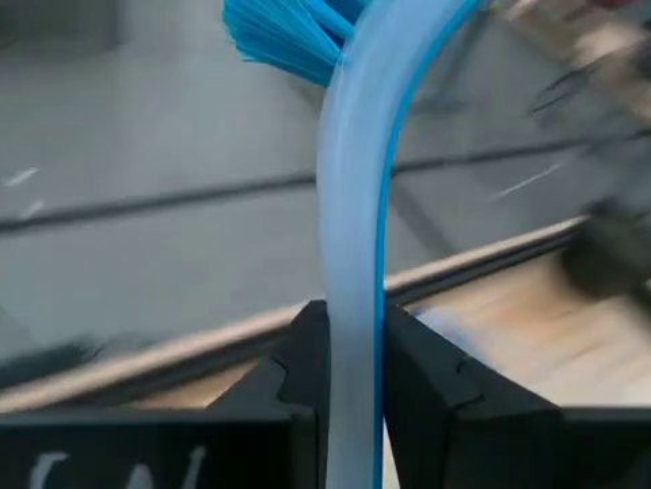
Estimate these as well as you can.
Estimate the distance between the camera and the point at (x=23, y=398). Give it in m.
0.30 m

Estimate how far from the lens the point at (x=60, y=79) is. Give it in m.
1.93 m

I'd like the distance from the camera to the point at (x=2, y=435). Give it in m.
0.03 m

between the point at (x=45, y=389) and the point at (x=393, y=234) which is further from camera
The point at (x=393, y=234)

